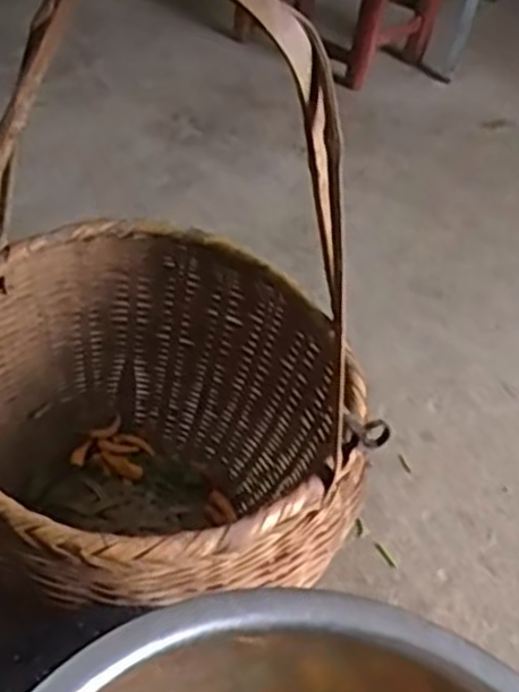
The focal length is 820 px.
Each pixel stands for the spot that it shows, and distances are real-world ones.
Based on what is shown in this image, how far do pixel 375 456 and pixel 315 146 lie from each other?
56.1cm

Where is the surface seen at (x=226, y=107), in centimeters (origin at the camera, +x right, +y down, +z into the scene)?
(-6.4, -45.5, 153.8)

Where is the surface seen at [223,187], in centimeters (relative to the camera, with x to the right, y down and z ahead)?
(-6.3, -27.5, 140.6)

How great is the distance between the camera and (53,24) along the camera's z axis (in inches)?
18.73

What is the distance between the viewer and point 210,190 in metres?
1.400

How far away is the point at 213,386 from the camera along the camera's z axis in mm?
933

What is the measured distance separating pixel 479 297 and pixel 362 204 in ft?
0.825

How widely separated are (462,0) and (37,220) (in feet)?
3.293

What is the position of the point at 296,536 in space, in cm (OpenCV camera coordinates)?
(2.5, 13.6, 60.3)

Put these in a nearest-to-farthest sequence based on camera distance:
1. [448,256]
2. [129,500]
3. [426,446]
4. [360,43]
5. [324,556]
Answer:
[324,556] → [129,500] → [426,446] → [448,256] → [360,43]

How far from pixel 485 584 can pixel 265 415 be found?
11.50 inches

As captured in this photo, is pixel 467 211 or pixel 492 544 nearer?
pixel 492 544

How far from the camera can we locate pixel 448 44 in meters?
1.726

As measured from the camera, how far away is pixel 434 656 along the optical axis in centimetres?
44.3

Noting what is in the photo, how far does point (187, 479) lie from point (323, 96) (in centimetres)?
52.0

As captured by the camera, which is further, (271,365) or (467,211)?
(467,211)

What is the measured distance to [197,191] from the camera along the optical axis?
139.6 centimetres

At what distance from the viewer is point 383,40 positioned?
1.700 meters

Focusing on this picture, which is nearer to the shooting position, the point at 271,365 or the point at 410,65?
the point at 271,365

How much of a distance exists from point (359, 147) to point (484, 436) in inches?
24.97

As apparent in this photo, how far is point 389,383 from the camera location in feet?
3.617

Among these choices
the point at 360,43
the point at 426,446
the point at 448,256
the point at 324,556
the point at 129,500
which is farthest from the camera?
the point at 360,43

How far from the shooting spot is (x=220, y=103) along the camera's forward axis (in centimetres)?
154.7
